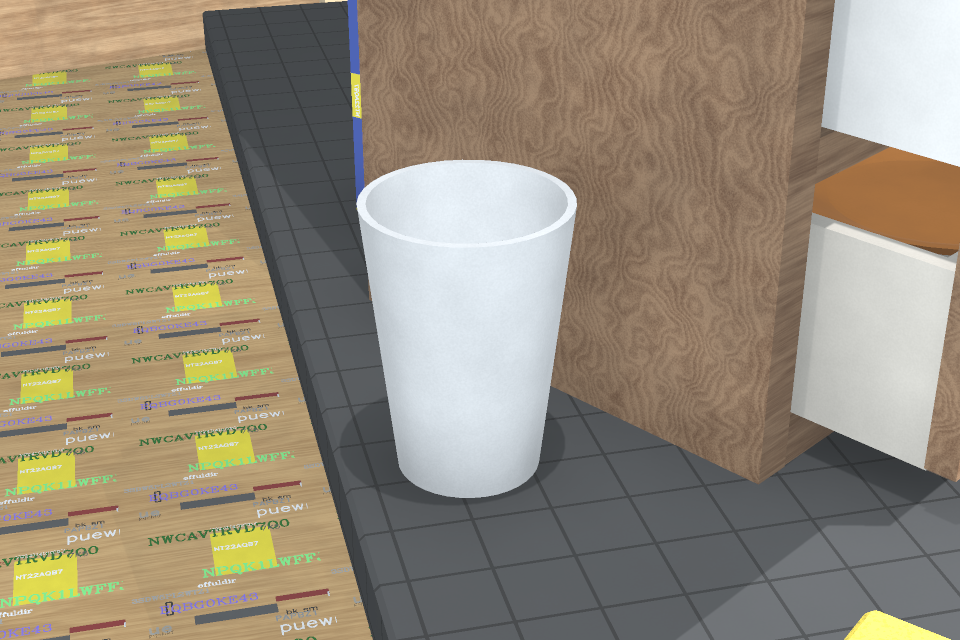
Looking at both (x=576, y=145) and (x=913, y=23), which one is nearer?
(x=913, y=23)

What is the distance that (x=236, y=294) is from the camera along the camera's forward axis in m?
2.520

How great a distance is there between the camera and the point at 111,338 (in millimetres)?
2387

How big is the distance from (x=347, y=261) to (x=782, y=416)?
9.61 inches

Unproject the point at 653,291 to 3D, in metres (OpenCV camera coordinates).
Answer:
(0.062, -0.010, 0.547)

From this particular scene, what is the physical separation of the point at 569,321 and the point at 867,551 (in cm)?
14.3

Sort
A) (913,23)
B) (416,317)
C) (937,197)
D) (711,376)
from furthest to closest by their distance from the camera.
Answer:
(937,197)
(711,376)
(416,317)
(913,23)

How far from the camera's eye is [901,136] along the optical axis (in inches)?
19.03

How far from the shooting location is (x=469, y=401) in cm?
51.2

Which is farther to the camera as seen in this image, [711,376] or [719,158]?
[711,376]

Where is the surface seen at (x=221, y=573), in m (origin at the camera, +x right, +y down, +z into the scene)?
(-0.314, 0.308, 1.857)

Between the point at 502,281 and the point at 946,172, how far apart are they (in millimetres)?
337

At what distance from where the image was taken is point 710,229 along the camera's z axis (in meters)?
0.518

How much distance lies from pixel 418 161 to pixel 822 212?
0.612ft

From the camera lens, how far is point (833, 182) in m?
0.727

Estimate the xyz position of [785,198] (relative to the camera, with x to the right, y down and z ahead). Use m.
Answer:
(0.098, -0.039, 0.491)

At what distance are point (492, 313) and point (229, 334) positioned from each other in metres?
1.946

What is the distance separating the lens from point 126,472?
2.053 meters

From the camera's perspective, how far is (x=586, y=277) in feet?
1.866

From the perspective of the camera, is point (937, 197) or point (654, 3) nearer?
point (654, 3)

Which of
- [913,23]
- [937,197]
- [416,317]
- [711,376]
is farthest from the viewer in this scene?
[937,197]

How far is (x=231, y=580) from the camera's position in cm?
184.5

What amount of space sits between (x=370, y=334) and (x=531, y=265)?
167 mm
